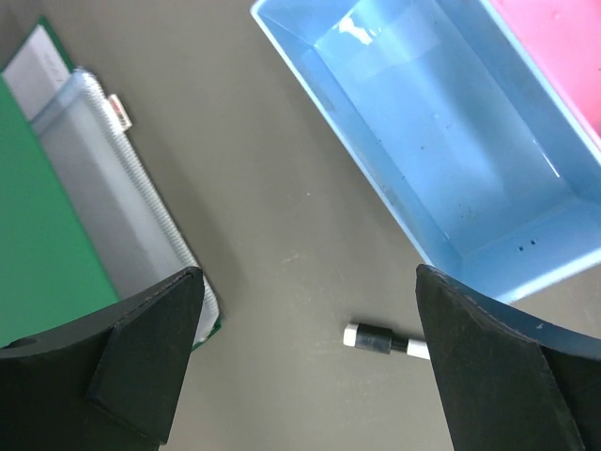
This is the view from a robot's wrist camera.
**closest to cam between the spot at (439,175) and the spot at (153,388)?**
The spot at (153,388).

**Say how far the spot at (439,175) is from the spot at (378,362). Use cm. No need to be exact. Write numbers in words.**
Thirteen centimetres.

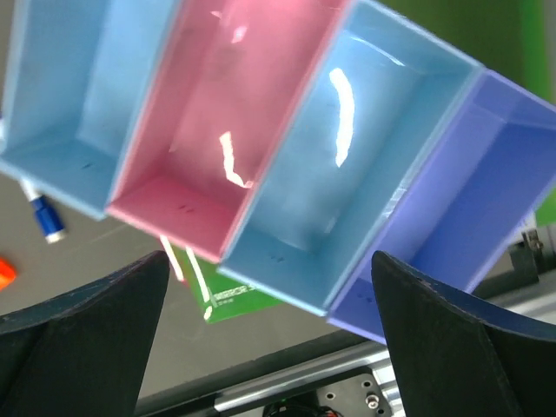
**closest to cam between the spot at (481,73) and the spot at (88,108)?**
The spot at (481,73).

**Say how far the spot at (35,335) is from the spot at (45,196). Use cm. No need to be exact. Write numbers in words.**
Twenty-eight centimetres.

